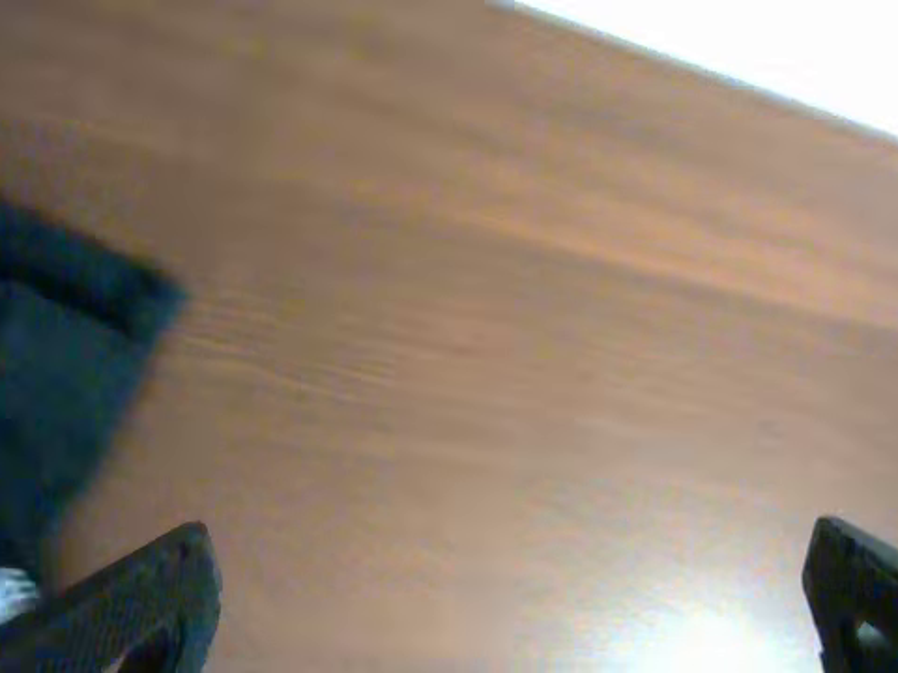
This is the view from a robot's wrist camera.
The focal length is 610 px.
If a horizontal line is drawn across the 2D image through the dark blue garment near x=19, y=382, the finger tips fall below it.
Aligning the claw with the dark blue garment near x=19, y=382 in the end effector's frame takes 8.3 inches left and 2.3 inches down.
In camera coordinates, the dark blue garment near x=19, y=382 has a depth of 10.1 inches.
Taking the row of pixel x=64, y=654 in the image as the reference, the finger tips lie above it.
